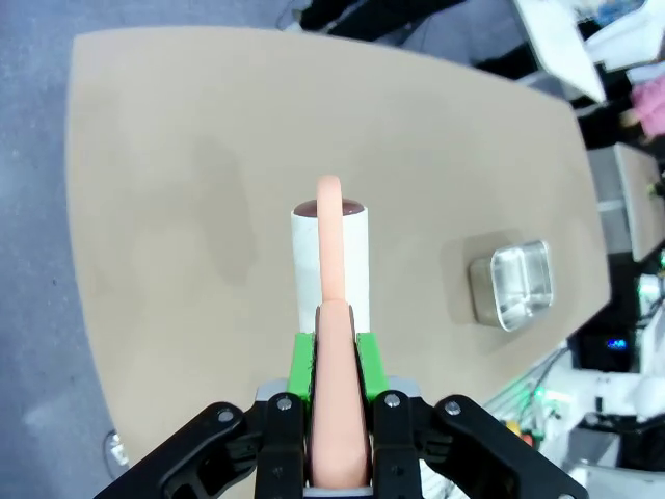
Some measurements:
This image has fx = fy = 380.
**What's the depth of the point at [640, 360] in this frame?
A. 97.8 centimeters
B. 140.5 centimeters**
B

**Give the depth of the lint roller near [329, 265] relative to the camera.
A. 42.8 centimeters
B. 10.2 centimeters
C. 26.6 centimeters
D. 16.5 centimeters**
D

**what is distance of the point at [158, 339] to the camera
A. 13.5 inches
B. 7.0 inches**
A

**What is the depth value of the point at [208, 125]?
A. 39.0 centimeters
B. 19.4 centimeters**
A

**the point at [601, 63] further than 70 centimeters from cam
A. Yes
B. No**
A

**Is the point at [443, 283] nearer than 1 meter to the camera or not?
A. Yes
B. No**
A

